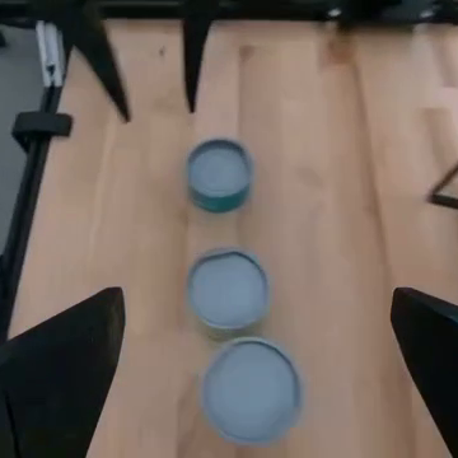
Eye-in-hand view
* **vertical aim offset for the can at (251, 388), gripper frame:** 129 mm down
